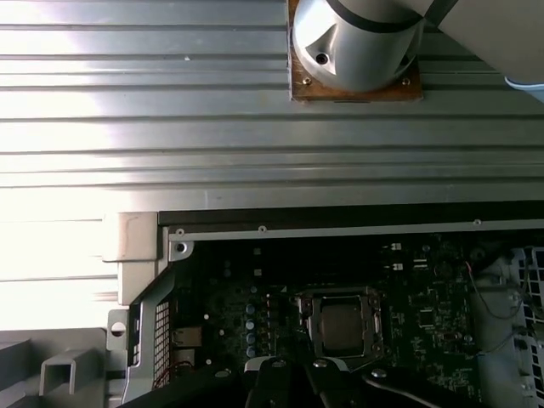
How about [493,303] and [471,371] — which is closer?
[471,371]

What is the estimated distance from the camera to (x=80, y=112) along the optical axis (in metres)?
0.393

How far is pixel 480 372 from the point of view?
1.170 feet

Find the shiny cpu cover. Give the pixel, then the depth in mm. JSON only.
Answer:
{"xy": [373, 317], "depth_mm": 341}

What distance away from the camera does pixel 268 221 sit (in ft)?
0.678

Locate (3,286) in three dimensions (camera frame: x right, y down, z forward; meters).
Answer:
(-0.291, 0.084, 0.360)

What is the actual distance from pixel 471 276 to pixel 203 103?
13.82 inches

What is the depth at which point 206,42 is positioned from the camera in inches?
16.31

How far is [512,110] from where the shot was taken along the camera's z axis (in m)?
0.418

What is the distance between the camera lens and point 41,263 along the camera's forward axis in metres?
0.365

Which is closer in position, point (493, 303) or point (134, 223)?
point (134, 223)

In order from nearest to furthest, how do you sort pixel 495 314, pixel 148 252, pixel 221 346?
pixel 148 252 → pixel 221 346 → pixel 495 314

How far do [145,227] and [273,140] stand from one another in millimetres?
230

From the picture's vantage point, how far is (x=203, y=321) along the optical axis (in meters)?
0.334

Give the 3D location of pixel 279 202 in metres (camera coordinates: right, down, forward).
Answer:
(0.008, -0.006, 0.386)

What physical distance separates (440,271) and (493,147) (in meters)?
0.179

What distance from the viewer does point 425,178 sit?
1.305 ft

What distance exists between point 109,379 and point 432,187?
41.5 cm
